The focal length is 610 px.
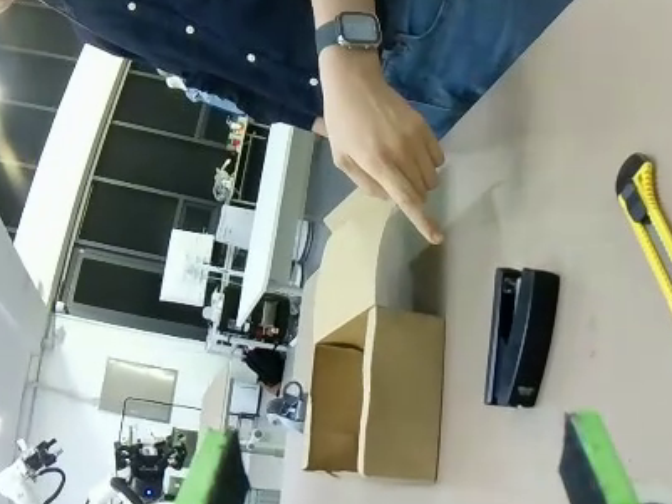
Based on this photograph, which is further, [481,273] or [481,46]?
[481,46]

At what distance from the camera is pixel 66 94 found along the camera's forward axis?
5.523 m

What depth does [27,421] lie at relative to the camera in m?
5.352

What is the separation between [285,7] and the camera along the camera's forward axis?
73.9 cm

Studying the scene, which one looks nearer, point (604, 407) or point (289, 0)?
point (604, 407)

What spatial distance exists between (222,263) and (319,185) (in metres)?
1.240

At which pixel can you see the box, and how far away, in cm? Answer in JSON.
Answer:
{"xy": [382, 389], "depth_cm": 60.9}

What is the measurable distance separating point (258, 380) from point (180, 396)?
963 mm

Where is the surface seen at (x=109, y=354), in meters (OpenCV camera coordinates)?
(-2.322, 1.033, 5.872)

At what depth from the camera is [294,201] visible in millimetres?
2208

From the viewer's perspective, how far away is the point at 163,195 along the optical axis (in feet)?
21.704

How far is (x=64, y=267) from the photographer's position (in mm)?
6005

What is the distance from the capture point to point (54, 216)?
527.2 centimetres

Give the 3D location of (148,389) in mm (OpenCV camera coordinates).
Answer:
(-1913, 1380, 5860)

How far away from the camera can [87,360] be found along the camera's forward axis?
5.772 m

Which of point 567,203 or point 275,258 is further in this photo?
point 275,258

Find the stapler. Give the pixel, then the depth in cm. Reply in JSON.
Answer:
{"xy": [523, 335], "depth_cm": 45.9}

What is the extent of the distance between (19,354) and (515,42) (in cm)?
532.1

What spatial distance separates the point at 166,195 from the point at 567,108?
21.297ft
